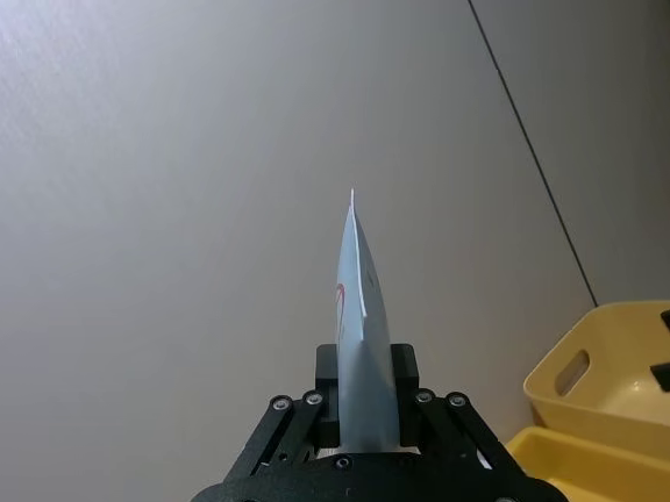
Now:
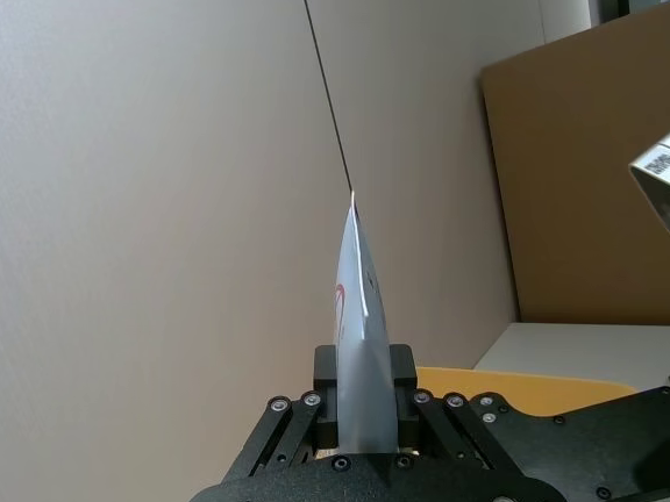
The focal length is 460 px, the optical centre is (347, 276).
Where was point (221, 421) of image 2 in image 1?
[439, 369]
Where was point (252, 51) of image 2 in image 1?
[412, 32]
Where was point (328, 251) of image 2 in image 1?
[512, 202]
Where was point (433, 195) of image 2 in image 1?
[619, 116]
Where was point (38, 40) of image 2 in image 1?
[257, 89]
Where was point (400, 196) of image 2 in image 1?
[581, 128]
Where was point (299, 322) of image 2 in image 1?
[494, 274]
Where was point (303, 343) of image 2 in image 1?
[500, 293]
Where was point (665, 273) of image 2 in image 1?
out of view
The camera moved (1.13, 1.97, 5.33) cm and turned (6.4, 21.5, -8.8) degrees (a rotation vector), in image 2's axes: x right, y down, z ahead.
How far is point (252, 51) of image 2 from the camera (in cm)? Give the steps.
Match in image 1: (412, 32)
Lens distortion: small
Corrected for the turn = (412, 32) rotated by (-6.4, -21.5, 8.8) degrees = (270, 93)
Shift in y = 93 - 51 = 42 px
Pixels from centre = 93 - 276 = -183 px
Depth = (focal length * move down - pixels from centre * move ahead) / shift = (460 * 1.97 - (-183) * 5.33) / 42 = (906.2 - (-975.39)) / 42 = 1881.59 / 42 = 44.8 cm
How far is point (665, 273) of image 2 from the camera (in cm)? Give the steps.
Match in image 1: out of view, so can't triangulate
Depth by eye ≈ 77.1 cm
